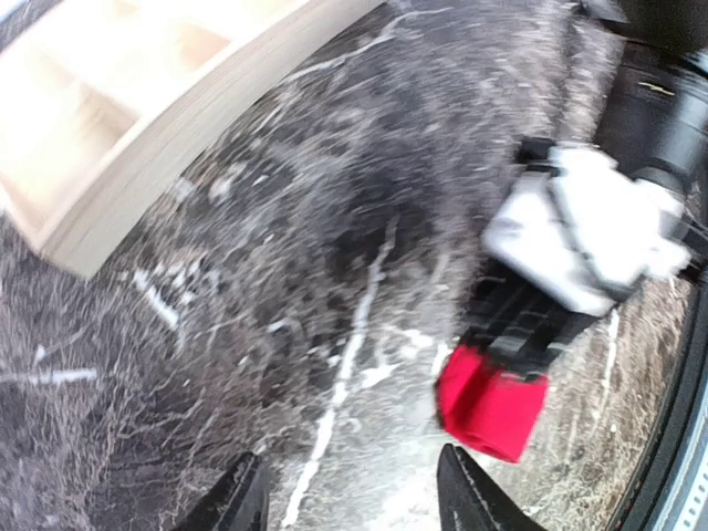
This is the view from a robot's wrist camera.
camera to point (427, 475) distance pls Approx. 17.4 centimetres.
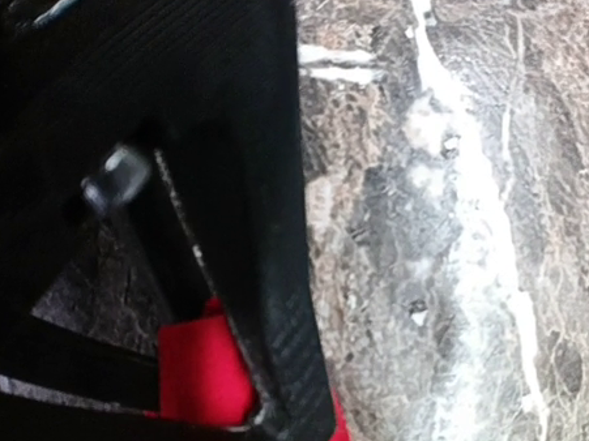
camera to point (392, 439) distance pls Approx. 9.6 centimetres.
